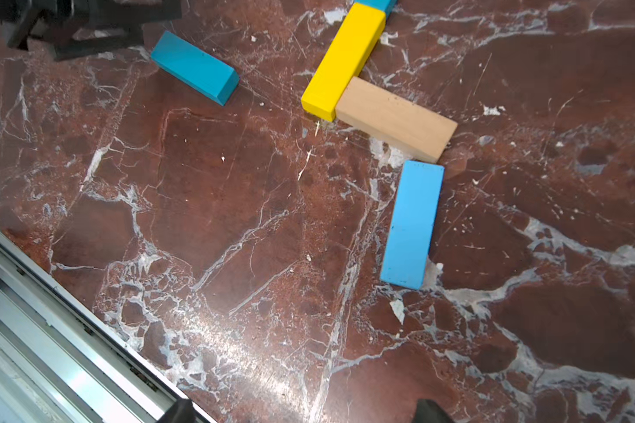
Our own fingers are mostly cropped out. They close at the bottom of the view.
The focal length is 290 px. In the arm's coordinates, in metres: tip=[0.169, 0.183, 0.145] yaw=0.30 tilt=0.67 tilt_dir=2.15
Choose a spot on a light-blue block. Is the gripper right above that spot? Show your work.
Light-blue block: at (208, 74)
Going straight down, the gripper lands at: (342, 346)
Error right in the picture ≈ -0.116 m
Error up in the picture ≈ 0.222 m
Picture right, in the arm's axes = (cos(yaw), sin(yaw)) = (cos(0.30), sin(0.30)) = (0.955, 0.296)
Picture up, in the arm's axes = (-sin(yaw), cos(yaw)) = (-0.296, 0.955)
Move = error right × picture right + error up × picture up = -0.116 × (0.955, 0.296) + 0.222 × (-0.296, 0.955) = (-0.176, 0.178) m
Target = tip + move = (0.169, 0.183) + (-0.176, 0.178) = (-0.007, 0.361) m
Distance to move = √((-0.176)² + 0.178²) = 0.250 m
Lined up (within 0.02 m)? 0.250 ≥ 0.02, so no
